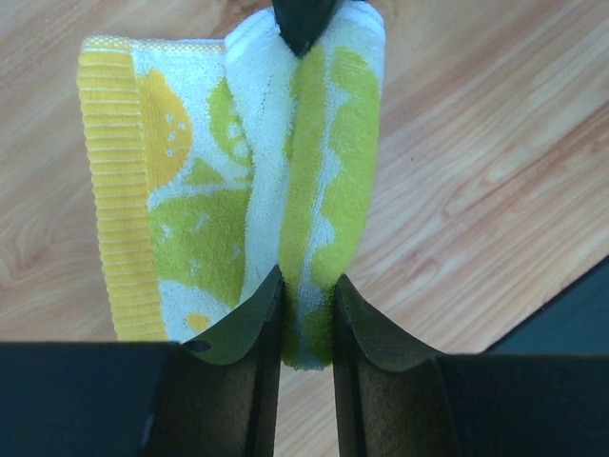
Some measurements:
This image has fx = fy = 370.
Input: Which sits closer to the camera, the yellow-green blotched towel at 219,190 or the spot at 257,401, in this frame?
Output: The spot at 257,401 is closer.
